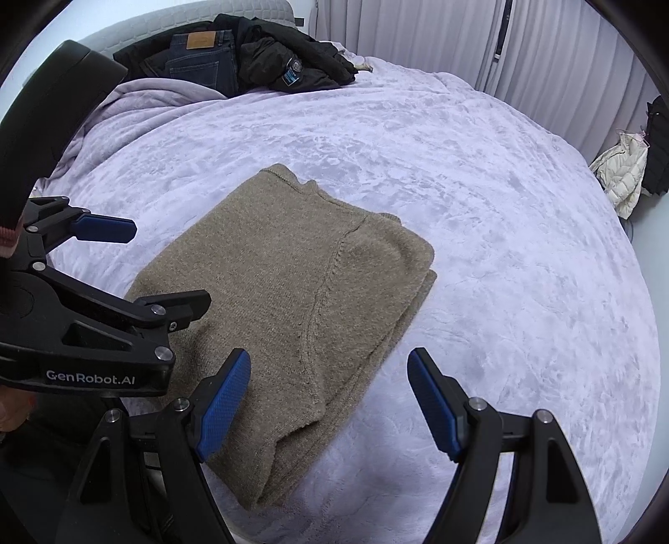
the spot at (153, 292) vs the spot at (159, 216) farther	the spot at (159, 216)
the spot at (426, 368) vs the spot at (262, 173) farther	the spot at (262, 173)
the spot at (349, 65) vs the spot at (150, 393) farther	the spot at (349, 65)
distance camera to the spot at (317, 78)	22 inches
point-to-point distance the spot at (426, 368)–the spot at (150, 393)	4 inches
distance between the spot at (349, 65) and the spot at (262, 173)	27 inches
estimated 3D distance, the spot at (159, 216) to the spot at (317, 78)	24 inches
